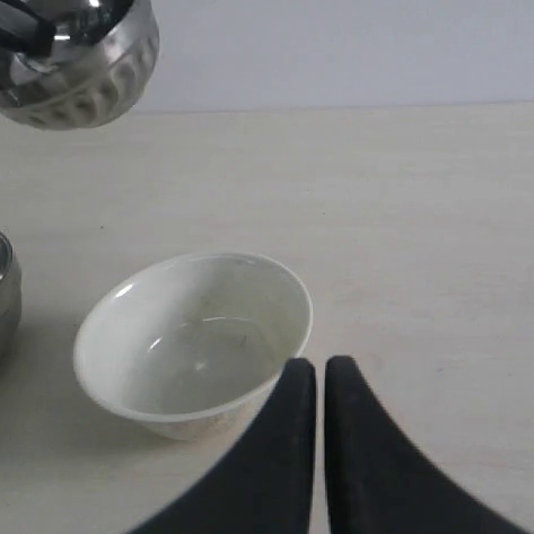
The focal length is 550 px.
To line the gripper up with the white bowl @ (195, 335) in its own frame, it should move 8.0 cm left and 10.8 cm down.
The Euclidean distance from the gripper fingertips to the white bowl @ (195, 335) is 25.7 cm.
